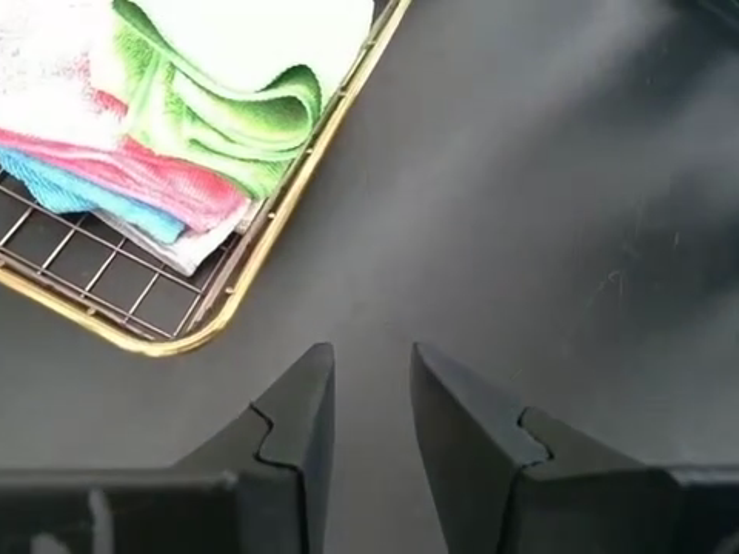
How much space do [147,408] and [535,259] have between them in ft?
0.80

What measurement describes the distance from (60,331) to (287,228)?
130 mm

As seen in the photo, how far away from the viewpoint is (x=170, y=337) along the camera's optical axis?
0.813ft

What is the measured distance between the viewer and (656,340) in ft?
1.07

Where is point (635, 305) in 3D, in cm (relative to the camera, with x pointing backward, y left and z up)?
(-33.2, -16.9, -1.8)

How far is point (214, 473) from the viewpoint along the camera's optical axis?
34 mm

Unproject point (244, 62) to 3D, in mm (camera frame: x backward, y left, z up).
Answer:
(-204, 53, 89)

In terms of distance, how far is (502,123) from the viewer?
358 mm

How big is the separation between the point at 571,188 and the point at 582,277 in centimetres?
6.6

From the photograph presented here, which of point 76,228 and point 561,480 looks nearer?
point 561,480

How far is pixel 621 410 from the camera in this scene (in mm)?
303

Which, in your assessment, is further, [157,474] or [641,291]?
[641,291]

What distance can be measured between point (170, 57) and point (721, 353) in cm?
36.5

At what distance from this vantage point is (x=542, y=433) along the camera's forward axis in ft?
0.22

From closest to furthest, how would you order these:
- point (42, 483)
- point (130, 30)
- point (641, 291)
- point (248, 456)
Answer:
point (42, 483) → point (248, 456) → point (130, 30) → point (641, 291)

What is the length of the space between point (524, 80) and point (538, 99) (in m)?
0.02

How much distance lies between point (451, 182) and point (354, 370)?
0.14 meters

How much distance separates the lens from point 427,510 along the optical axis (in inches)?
9.97

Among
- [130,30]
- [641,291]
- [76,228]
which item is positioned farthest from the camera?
[641,291]

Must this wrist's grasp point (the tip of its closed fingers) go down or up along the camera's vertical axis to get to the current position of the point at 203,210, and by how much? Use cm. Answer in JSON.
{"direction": "up", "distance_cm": 5.3}

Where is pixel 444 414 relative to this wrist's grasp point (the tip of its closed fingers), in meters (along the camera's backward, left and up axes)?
(0.026, -0.011, -0.003)

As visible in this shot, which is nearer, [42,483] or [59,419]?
[42,483]

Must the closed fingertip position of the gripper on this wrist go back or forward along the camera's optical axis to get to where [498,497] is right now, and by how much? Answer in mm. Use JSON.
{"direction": "back", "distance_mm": 45}

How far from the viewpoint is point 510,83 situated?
1.225 ft

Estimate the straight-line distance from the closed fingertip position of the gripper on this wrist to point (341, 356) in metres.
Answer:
0.16

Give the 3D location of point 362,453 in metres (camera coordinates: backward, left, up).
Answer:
(-0.255, 0.004, -0.090)

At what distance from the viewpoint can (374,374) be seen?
0.888 ft
